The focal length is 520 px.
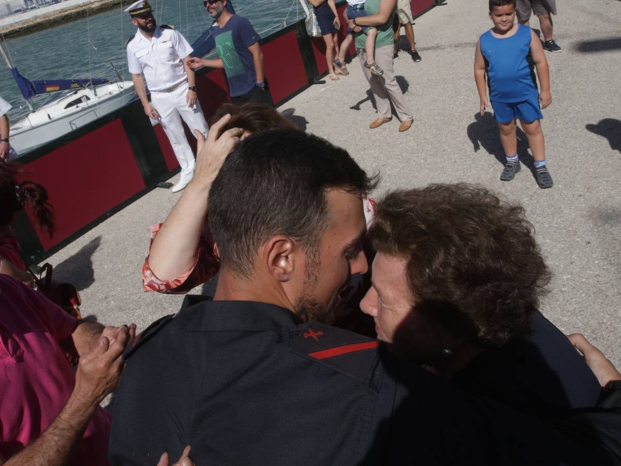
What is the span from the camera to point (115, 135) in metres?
6.92

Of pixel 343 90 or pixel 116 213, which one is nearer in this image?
pixel 116 213

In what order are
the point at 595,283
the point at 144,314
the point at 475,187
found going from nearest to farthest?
the point at 475,187 → the point at 595,283 → the point at 144,314

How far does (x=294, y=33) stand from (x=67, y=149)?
5.28m

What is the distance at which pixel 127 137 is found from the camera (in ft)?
23.2

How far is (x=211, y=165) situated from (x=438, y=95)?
6868 millimetres

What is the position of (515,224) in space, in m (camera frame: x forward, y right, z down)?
(1.71, 0.65, -0.03)

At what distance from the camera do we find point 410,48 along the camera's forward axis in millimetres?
11062

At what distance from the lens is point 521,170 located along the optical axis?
5774 millimetres

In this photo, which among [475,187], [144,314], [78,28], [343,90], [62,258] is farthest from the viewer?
[78,28]

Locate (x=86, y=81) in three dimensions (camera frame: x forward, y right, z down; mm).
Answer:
(14070, -6192, -4189)

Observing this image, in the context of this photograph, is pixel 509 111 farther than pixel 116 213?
No

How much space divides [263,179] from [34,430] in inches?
57.4

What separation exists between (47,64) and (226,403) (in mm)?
27254

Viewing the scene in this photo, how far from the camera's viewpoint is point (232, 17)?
6.58 metres

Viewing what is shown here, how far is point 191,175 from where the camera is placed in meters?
7.34

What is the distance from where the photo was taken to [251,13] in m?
20.9

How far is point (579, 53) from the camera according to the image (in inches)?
347

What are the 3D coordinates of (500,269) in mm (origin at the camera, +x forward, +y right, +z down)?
(1574, 555, 107)

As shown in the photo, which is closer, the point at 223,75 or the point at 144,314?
the point at 144,314

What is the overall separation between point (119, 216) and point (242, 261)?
235 inches

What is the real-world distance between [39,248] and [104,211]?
102 centimetres

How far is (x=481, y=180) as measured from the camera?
570 cm
